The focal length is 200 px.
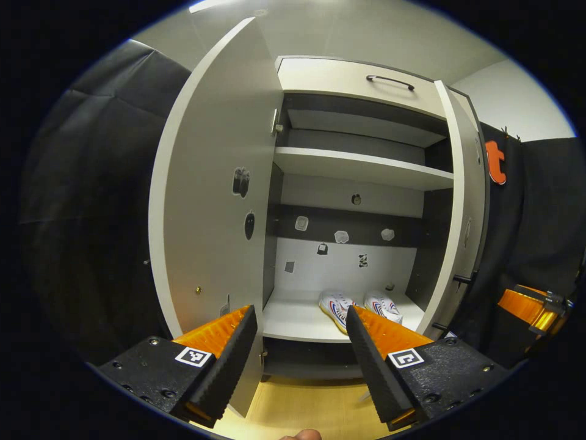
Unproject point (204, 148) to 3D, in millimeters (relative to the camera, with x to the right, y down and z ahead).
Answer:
(-66, -60, 126)

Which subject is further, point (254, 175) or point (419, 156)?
point (419, 156)

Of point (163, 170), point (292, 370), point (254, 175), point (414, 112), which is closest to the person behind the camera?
point (163, 170)

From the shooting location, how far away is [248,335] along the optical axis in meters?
0.11

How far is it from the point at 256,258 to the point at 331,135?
51.1cm

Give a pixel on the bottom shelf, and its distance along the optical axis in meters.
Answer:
(292, 321), 0.447 meters

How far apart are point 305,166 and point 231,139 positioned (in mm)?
312

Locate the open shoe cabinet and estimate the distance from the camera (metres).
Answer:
(362, 168), 0.392 metres

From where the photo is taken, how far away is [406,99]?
284 millimetres

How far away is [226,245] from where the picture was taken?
187mm

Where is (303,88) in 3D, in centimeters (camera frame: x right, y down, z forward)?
(1.7, -30.1, 30.9)

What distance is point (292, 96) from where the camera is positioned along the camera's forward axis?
0.34 meters

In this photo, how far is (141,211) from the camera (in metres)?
0.50

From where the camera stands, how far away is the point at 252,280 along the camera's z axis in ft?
0.94

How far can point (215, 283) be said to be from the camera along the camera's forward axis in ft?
0.54

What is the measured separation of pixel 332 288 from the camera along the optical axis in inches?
24.52

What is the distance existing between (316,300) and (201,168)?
570 mm

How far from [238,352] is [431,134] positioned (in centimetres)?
62.9

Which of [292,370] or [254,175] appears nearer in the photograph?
[254,175]
